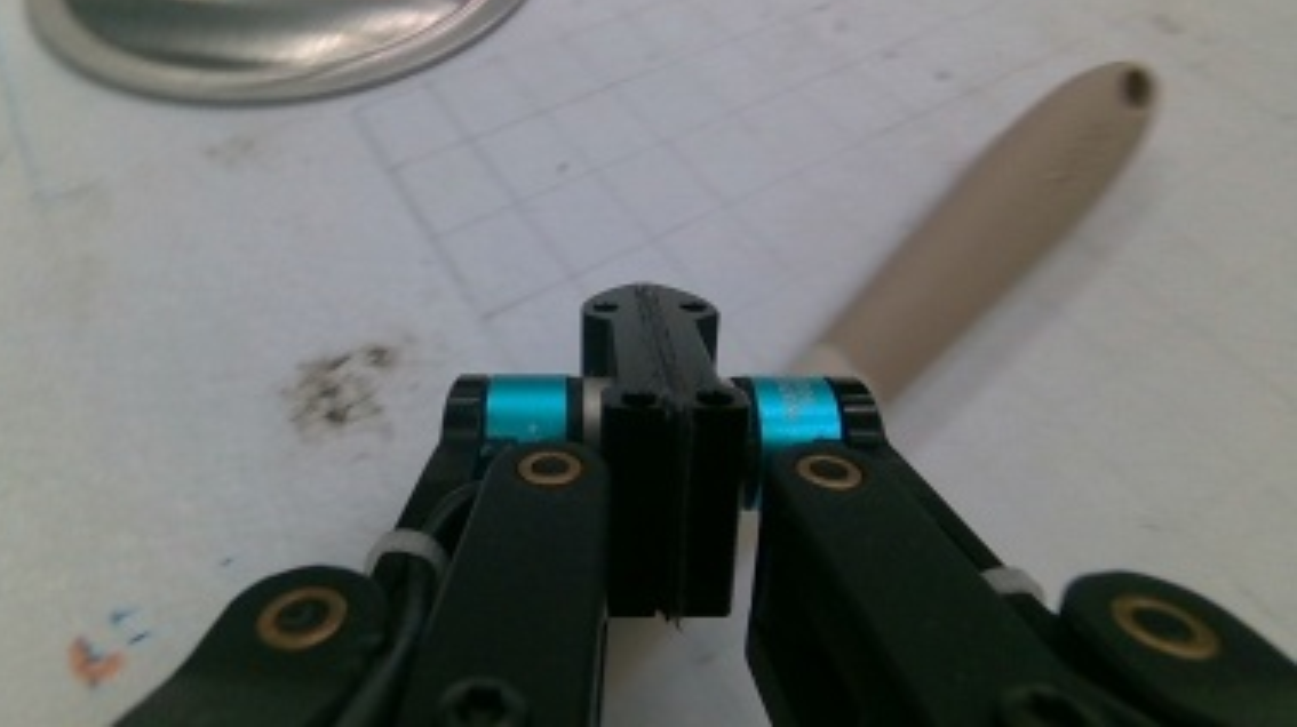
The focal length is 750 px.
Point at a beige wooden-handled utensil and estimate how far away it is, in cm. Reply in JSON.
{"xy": [1048, 169], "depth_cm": 15.7}
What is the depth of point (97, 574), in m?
0.12
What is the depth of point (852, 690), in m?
0.05
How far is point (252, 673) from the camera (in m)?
0.05
